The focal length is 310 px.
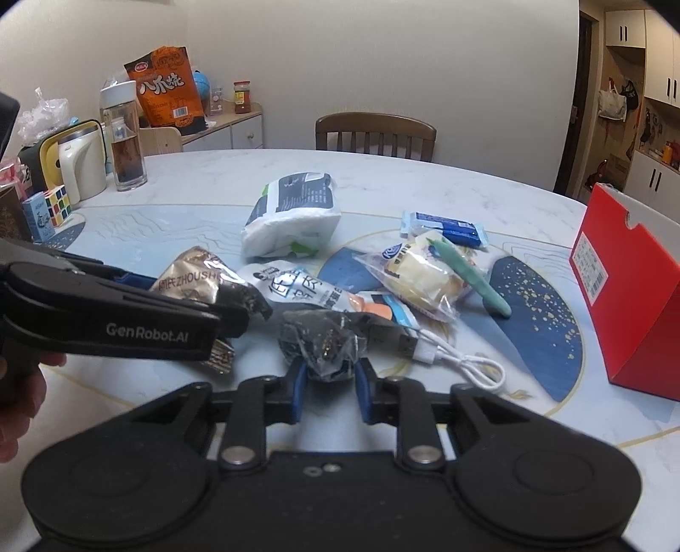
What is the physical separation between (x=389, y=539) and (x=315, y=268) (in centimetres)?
25.1

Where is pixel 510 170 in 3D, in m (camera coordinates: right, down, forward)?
(0.744, -0.500, 1.108)

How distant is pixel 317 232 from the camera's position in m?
0.269

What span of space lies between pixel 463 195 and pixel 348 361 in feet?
1.370

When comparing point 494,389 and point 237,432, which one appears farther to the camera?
point 494,389

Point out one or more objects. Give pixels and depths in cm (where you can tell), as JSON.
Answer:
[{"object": "colour cube", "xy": [60, 204]}, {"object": "glass bottle", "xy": [126, 136]}, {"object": "coiled white USB cable", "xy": [463, 361]}, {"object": "white kettle", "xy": [81, 166], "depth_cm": 39.9}]

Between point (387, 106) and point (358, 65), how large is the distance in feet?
0.661

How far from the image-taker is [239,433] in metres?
0.063

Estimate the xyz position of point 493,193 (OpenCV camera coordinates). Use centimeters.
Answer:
(28.1, -17.0, 48.5)

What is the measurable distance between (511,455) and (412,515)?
0.025m

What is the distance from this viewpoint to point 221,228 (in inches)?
13.29

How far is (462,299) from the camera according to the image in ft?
0.820

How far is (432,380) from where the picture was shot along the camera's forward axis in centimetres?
18.6

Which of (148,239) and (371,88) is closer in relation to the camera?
(148,239)

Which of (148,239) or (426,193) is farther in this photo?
(426,193)

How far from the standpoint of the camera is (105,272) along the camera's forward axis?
159 mm

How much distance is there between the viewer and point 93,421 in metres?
0.142

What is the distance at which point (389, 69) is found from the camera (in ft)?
3.159
